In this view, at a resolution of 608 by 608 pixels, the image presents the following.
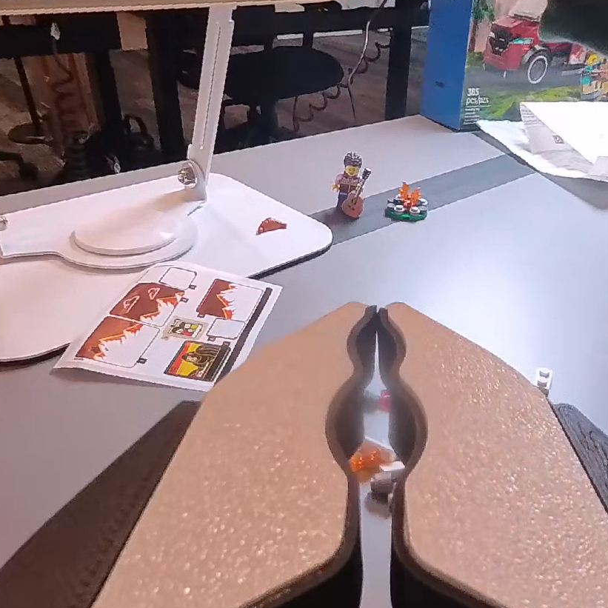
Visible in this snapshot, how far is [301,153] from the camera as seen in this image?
0.566 m

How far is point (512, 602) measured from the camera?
0.061 meters

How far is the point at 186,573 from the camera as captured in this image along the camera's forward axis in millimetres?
69

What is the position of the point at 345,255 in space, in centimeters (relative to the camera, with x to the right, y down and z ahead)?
(3.1, -2.9, 39.5)

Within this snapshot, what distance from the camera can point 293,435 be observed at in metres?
0.089

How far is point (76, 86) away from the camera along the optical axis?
198.4 cm

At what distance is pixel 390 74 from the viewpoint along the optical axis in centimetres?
224.0

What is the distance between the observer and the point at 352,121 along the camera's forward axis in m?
2.720

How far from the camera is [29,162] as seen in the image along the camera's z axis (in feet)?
8.127

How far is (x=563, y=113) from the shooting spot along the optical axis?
567 millimetres
